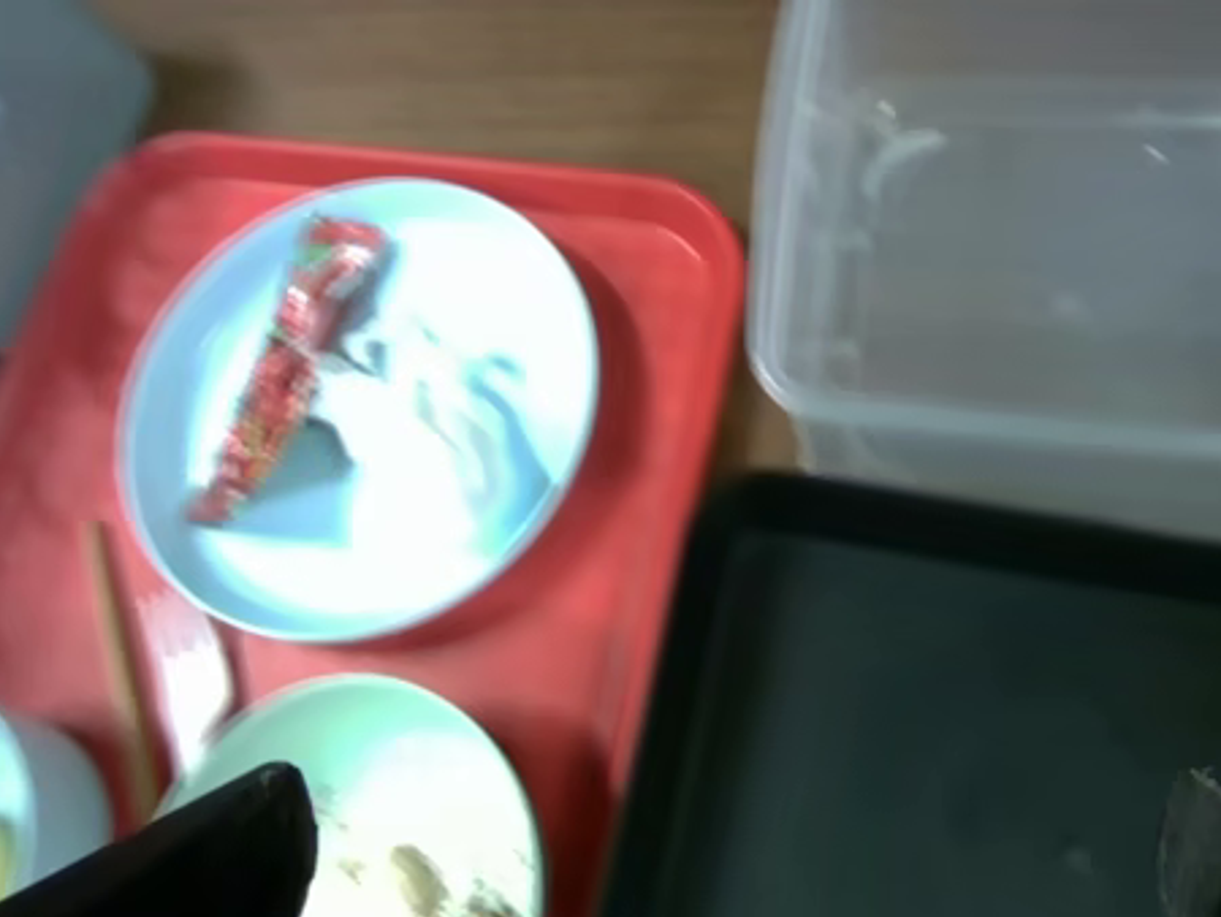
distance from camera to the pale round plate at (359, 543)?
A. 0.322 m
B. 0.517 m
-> A
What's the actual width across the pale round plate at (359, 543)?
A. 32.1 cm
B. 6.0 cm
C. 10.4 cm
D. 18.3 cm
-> D
